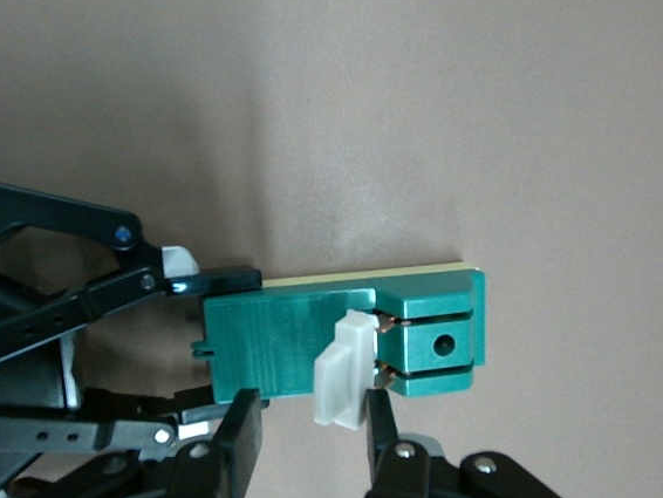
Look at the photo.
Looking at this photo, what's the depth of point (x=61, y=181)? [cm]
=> It's roughly 18.9 cm from the lens.
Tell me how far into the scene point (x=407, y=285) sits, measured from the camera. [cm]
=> About 18.8 cm.
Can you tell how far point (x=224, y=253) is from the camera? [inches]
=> It's about 8.0 in away.
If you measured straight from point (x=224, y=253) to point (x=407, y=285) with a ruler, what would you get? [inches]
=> About 3.2 in.
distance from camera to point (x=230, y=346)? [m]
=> Roughly 0.179 m from the viewpoint.
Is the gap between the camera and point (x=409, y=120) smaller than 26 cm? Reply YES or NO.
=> YES
